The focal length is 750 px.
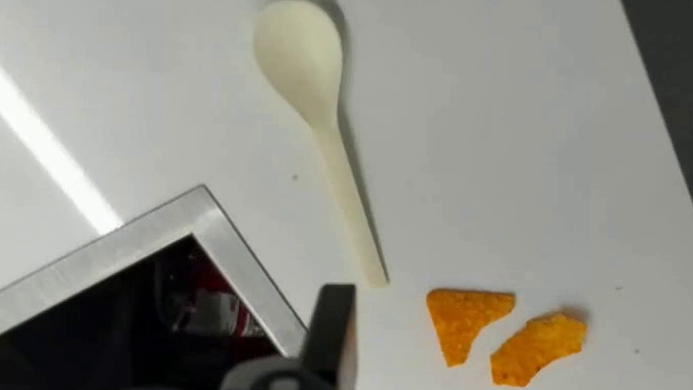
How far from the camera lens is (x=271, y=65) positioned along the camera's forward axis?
32.3cm

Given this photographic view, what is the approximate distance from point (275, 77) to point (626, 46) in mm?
157

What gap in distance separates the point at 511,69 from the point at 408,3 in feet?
0.181

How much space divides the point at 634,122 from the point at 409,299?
0.457 ft

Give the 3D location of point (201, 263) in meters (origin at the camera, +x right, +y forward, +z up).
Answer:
(-0.067, 0.361, -0.033)

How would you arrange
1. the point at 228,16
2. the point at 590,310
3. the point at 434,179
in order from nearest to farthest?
1. the point at 228,16
2. the point at 434,179
3. the point at 590,310

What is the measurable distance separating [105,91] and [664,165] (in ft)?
0.849

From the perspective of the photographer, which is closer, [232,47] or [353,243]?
[232,47]

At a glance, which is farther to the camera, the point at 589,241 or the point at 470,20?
the point at 589,241

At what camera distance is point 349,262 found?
36.6 cm

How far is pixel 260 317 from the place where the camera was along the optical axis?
372 millimetres

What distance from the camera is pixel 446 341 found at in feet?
1.268

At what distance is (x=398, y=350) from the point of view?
388 millimetres

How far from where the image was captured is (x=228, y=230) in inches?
13.93

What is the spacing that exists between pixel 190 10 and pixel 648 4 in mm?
931

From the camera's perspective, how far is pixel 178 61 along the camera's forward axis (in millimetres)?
325

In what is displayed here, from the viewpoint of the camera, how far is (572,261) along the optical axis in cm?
37.5

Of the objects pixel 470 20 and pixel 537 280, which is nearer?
pixel 470 20

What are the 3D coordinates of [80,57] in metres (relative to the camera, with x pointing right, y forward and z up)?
(-0.107, 0.322, 0.055)

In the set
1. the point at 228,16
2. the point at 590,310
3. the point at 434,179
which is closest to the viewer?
the point at 228,16

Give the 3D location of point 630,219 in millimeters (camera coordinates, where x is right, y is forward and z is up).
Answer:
(143, 368, -12)

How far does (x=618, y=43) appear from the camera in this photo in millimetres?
334

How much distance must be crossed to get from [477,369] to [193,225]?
168mm
